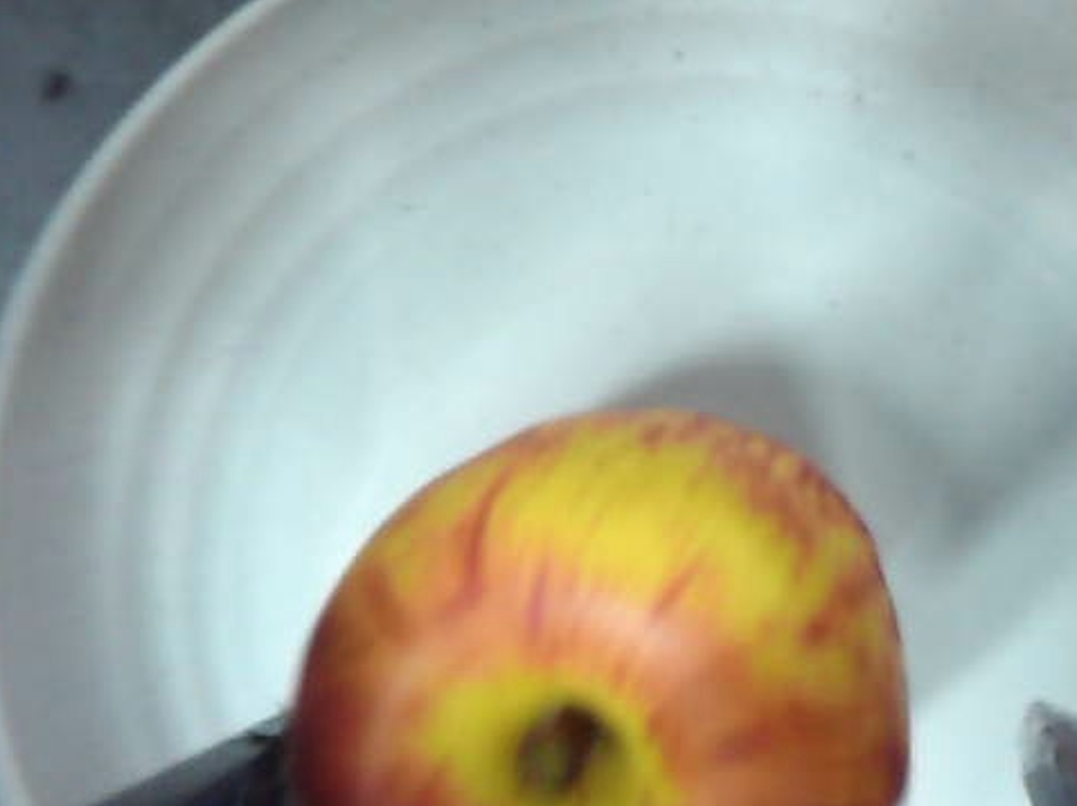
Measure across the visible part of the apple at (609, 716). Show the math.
Actual size ≈ 6.3 cm
Edges: (302, 792), (900, 645)
Apparent size = √((900 − 302)² + (792 − 645)²) = 616 px
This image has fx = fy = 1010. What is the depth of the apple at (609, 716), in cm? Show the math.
Distance from the camera = focal length × actual size / apparent size = 1010 × 6.3 / 616 = 10.3 cm
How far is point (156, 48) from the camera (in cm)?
15.2
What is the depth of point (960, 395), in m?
0.15
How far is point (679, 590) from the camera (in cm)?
9.1
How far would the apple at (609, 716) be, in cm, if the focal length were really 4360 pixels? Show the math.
Distance from the camera = focal length × actual size / apparent size = 4360 × 6.3 / 616 = 44.6 cm
